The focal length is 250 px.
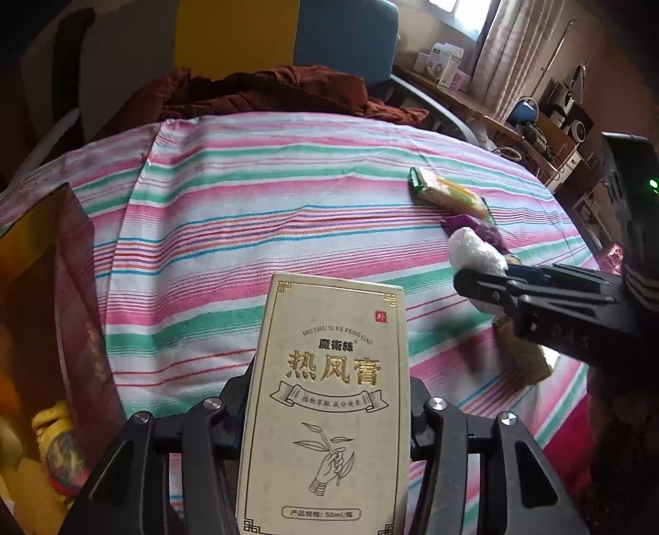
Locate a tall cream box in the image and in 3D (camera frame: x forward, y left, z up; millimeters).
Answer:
[330, 391], at (76, -2, -33)

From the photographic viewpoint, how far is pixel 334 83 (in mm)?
371

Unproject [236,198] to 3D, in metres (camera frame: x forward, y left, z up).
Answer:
(0.191, 0.072, 0.073)

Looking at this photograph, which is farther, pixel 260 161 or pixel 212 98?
pixel 212 98

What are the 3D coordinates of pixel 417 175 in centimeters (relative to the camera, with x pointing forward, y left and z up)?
(25.3, -10.6, 12.7)

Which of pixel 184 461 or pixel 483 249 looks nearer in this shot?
pixel 184 461

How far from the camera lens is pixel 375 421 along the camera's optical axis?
0.071 m

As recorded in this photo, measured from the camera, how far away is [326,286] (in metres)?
0.098

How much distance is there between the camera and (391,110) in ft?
1.414

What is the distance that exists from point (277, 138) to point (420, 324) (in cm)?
24.8

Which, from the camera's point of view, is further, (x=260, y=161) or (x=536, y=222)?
(x=536, y=222)

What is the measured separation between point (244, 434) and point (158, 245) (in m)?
0.162

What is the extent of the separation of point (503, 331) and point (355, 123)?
33.2 centimetres

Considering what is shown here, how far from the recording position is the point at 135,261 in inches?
5.88

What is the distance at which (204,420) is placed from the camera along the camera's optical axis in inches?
2.64

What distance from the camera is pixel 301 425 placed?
69 mm

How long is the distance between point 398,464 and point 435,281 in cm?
15.8

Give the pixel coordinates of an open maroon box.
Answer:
[82, 329]

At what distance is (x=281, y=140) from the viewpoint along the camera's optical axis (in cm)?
25.2
